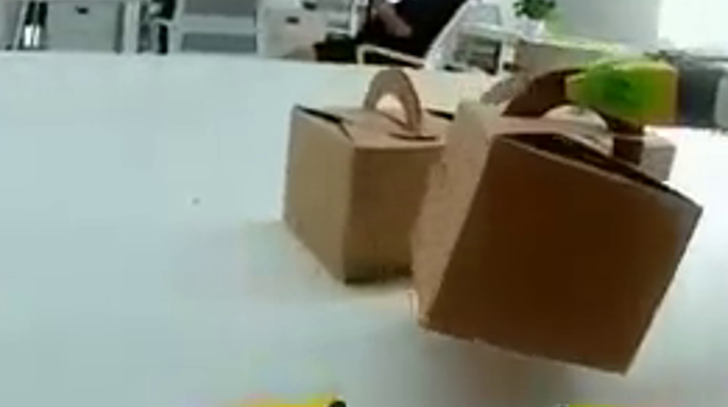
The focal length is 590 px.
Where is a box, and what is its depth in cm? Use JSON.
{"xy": [548, 243], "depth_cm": 21.5}
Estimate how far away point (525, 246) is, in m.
0.214
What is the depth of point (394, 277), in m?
0.347
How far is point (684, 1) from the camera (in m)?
4.734
